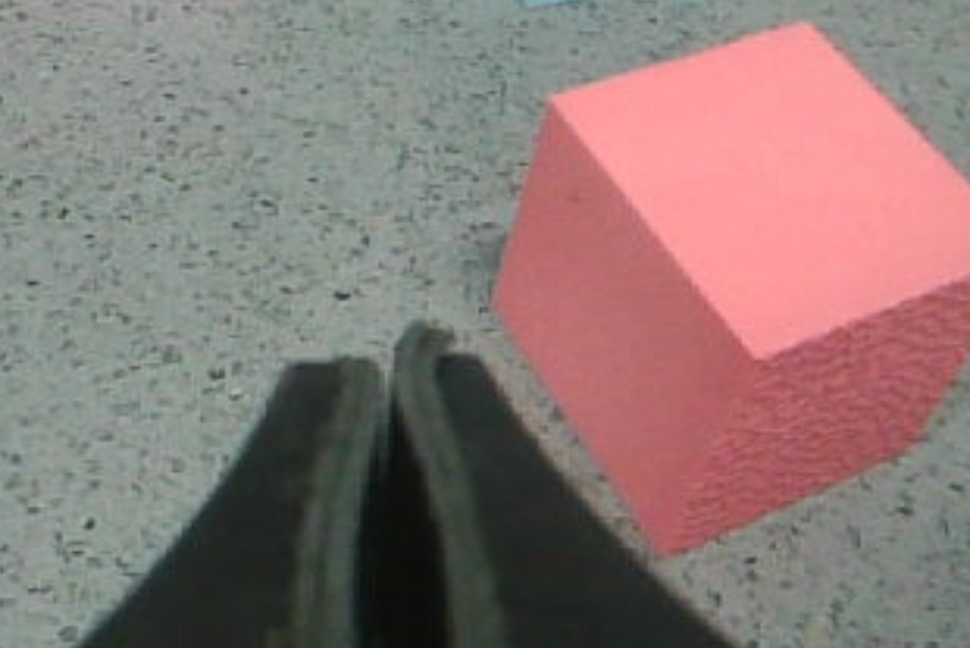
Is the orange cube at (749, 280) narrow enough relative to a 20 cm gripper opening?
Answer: yes
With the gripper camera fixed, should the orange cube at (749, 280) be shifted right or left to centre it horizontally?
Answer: left
